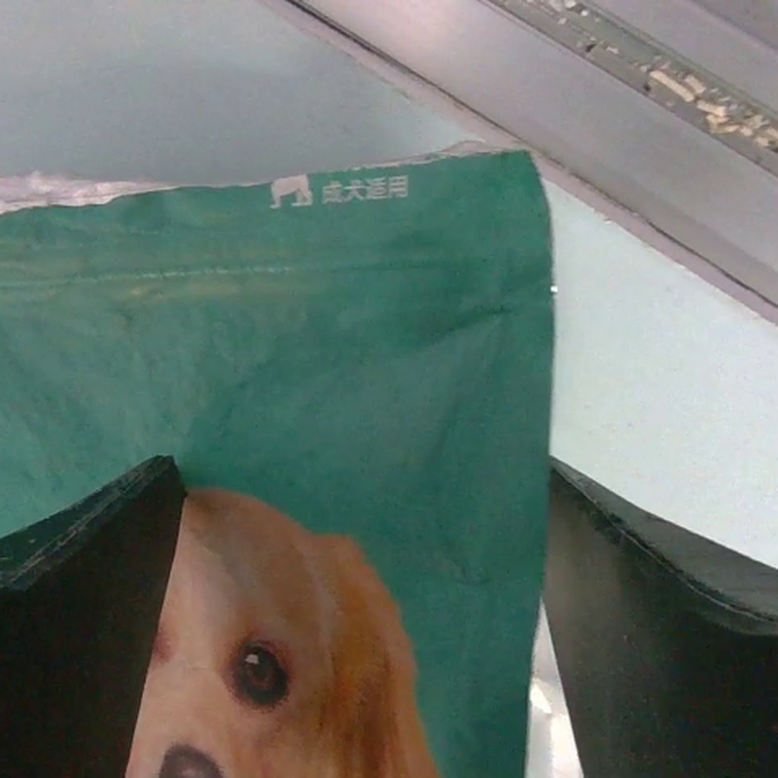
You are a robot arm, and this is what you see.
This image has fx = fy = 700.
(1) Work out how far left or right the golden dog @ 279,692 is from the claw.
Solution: Left 0.5 inches
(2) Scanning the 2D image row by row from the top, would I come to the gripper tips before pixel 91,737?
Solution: Yes
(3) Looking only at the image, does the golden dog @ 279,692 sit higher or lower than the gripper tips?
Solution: Lower
